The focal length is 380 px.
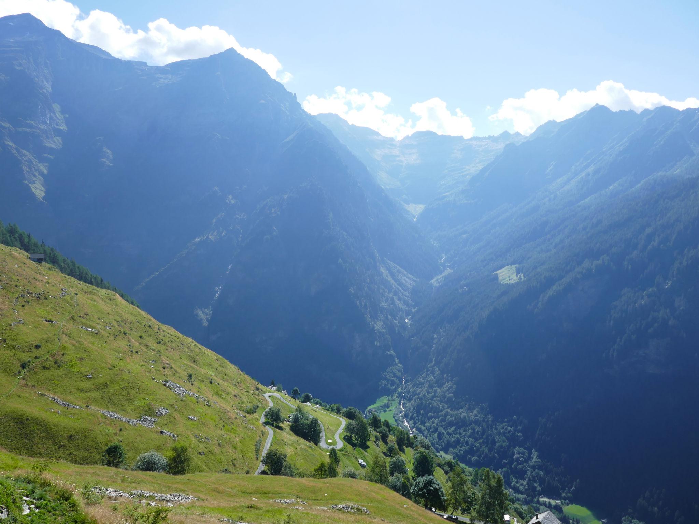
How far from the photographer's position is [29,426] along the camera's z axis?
196ft

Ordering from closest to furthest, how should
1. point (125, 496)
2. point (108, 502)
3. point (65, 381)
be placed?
point (108, 502)
point (125, 496)
point (65, 381)

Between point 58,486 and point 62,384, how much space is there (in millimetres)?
63081

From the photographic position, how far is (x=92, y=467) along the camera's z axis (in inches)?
1927

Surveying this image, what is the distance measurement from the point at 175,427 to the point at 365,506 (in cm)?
4564

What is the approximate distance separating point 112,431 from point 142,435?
5448 mm

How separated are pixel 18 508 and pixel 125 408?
65.5 m

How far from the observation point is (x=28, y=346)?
75.5 m

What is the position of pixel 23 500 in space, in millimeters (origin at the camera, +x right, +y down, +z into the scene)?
(-17583, 12840, 20281)

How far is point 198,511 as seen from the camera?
34469mm

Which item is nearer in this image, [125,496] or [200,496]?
[125,496]

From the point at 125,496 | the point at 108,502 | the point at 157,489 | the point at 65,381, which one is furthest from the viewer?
the point at 65,381

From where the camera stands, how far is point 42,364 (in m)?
73.4

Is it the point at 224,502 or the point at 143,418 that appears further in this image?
the point at 143,418

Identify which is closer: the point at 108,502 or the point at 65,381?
the point at 108,502

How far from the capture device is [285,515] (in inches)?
1593

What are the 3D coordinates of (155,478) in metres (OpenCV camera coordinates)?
(-26.02, 29.09, 50.50)

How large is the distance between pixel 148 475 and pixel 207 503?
1620 cm

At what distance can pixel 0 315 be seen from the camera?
258 ft

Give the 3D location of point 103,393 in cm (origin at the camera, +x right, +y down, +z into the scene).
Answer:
(-4999, 2664, 7644)

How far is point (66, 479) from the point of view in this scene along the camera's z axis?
1314 inches

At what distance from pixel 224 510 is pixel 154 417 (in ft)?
161

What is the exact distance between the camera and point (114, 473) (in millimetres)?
46594
